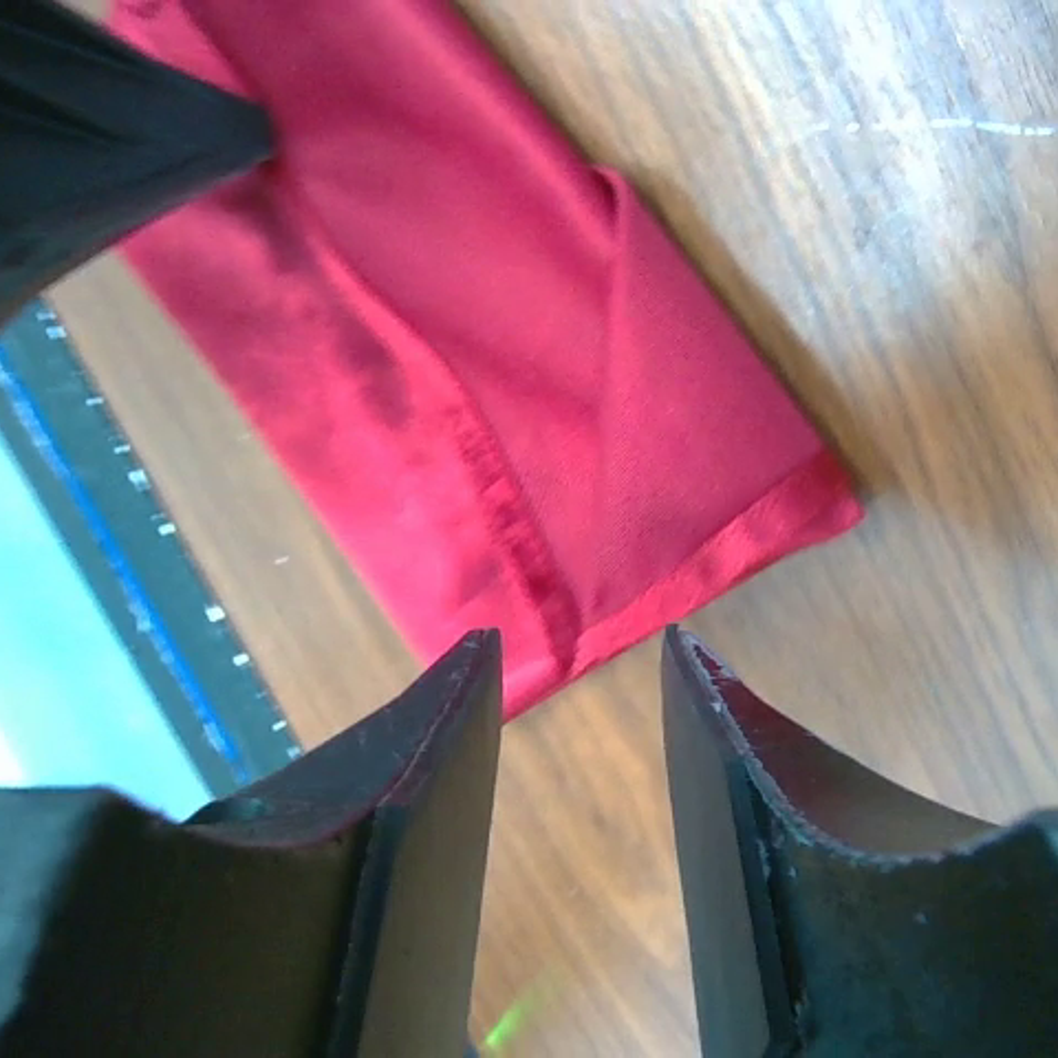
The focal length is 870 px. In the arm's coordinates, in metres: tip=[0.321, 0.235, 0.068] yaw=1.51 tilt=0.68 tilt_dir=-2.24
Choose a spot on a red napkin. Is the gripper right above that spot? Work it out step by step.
Red napkin: at (497, 380)
Spot straight below the gripper: (714, 527)
Offset right in the image ≈ -0.066 m
Offset up in the image ≈ 0.018 m
Image right, in the arm's axes = (cos(yaw), sin(yaw)) = (cos(1.51), sin(1.51)) = (0.061, 0.998)
Image up, in the arm's axes = (-sin(yaw), cos(yaw)) = (-0.998, 0.061)
Move = offset right × image right + offset up × image up = -0.066 × (0.061, 0.998) + 0.018 × (-0.998, 0.061) = (-0.022, -0.065) m
Goal = tip + move = (0.321, 0.235) + (-0.022, -0.065) = (0.299, 0.170) m
Distance to move = √((-0.022)² + (-0.065)²) = 0.069 m
Lined up (within 0.02 m)? 0.069 ≥ 0.02, so no
